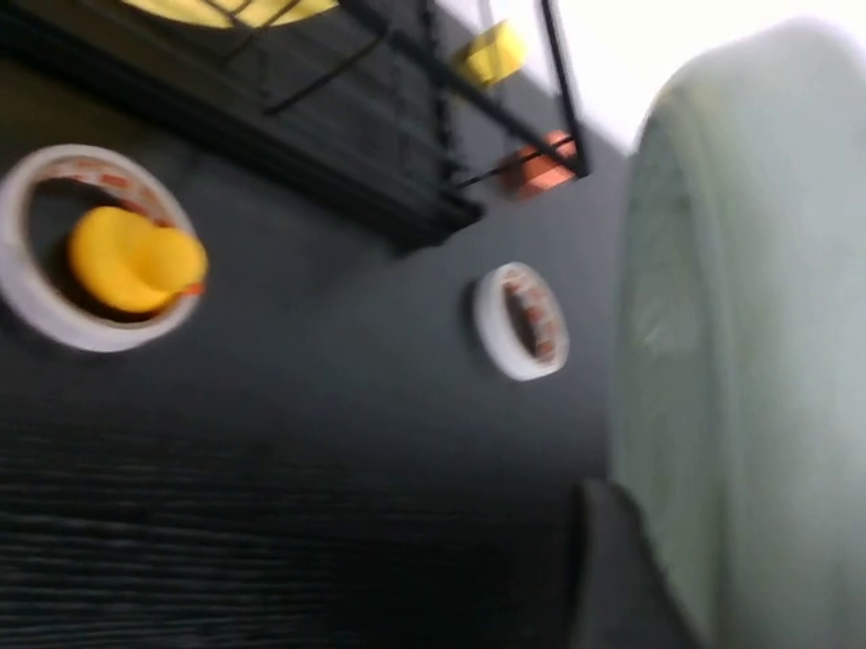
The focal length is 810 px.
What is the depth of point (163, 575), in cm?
36.1
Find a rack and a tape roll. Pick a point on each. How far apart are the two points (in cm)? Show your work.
Rack: pixel (329, 102), depth ≈ 57.2 cm
Tape roll: pixel (518, 317), depth ≈ 69.4 cm
Gap in the image plane ≈ 20.7 cm
Depth gap = 69.4 − 57.2 = 12.2 cm
Total distance = √(gap in the image plane² + depth gap²) = √(20.7² + 12.2²) = 24.0 cm
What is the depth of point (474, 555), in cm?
52.6
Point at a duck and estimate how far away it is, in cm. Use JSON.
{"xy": [133, 262], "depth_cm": 38.1}
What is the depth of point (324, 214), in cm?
53.1
